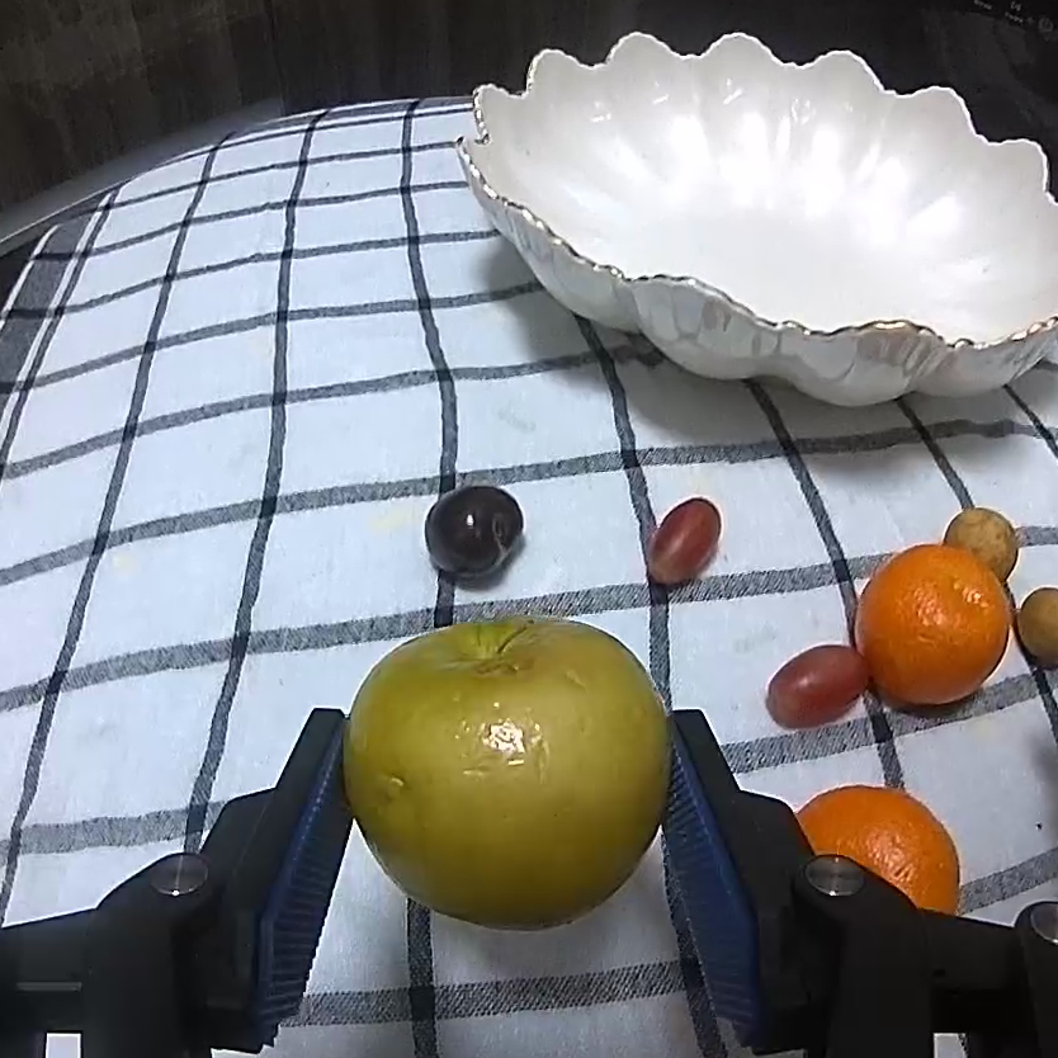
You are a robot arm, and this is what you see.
If I'm looking through this camera, how far away is the yellow-green fruit located at 502,746? Report lengths in centimetres.
9.3
Planning a pinch grasp: is the yellow-green fruit located at 502,746 narrower than the 9.5 centimeters finger gap? (yes/no)
Yes.
For this photo, is the checked cloth located at 228,392 or the white scalloped bowl located at 813,226 closer to the camera?
checked cloth
